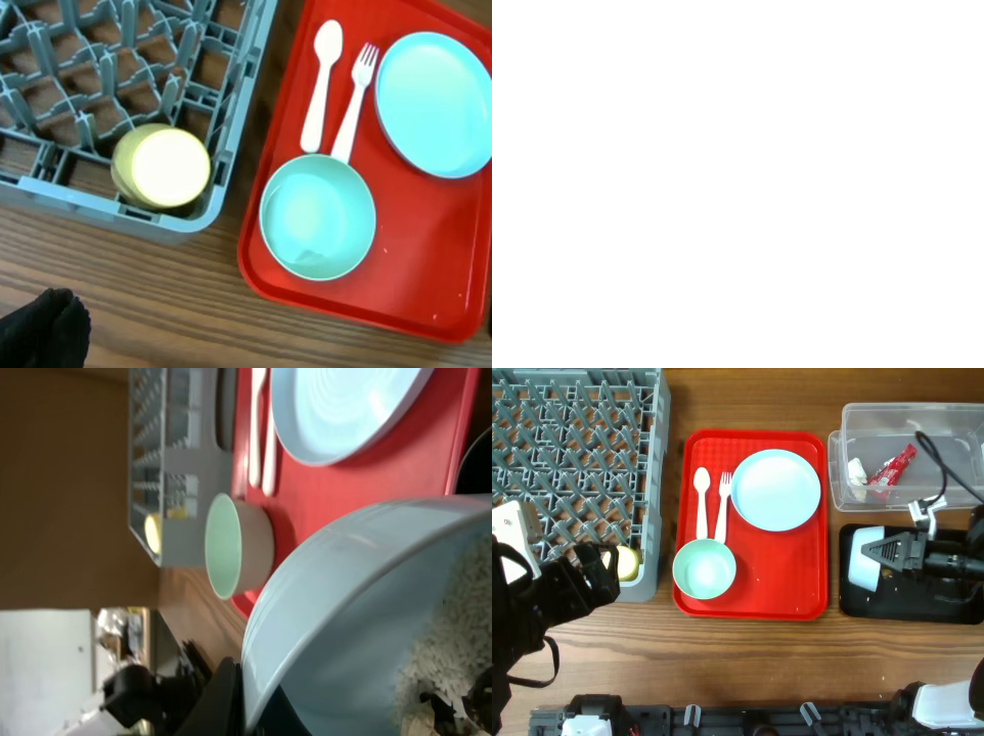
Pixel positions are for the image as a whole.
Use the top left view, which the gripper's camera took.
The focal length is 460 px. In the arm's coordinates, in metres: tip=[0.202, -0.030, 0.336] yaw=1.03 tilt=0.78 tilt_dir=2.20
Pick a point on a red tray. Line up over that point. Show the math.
Red tray: at (418, 305)
Where the gripper would land: (164, 273)
Gap right in the picture ≈ 0.273 m
Gap up in the picture ≈ -0.033 m
Picture right, in the arm's axes = (cos(yaw), sin(yaw)) = (cos(1.03), sin(1.03)) = (0.515, 0.857)
Picture up, in the arm's axes = (-sin(yaw), cos(yaw)) = (-0.857, 0.515)
Move = gap right × picture right + gap up × picture up = 0.273 × (0.515, 0.857) + (-0.033) × (-0.857, 0.515) = (0.169, 0.217) m
Target = tip + move = (0.202, -0.030) + (0.169, 0.217) = (0.371, 0.187) m
Distance to move = √(0.169² + 0.217²) = 0.275 m
Already lined up (within 0.02 m)? 0.275 ≥ 0.02, so no
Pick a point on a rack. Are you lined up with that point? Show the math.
Rack: at (66, 25)
Where the gripper would land: (164, 273)
Gap right in the picture ≈ -0.107 m
Gap up in the picture ≈ 0.219 m
Picture right, in the arm's axes = (cos(yaw), sin(yaw)) = (cos(1.03), sin(1.03)) = (0.515, 0.857)
Picture up, in the arm's axes = (-sin(yaw), cos(yaw)) = (-0.857, 0.515)
Move = gap right × picture right + gap up × picture up = -0.107 × (0.515, 0.857) + 0.219 × (-0.857, 0.515) = (-0.243, 0.021) m
Target = tip + move = (0.202, -0.030) + (-0.243, 0.021) = (-0.041, -0.009) m
Distance to move = √((-0.243)² + 0.021²) = 0.244 m
Lined up (within 0.02 m)? 0.244 ≥ 0.02, so no
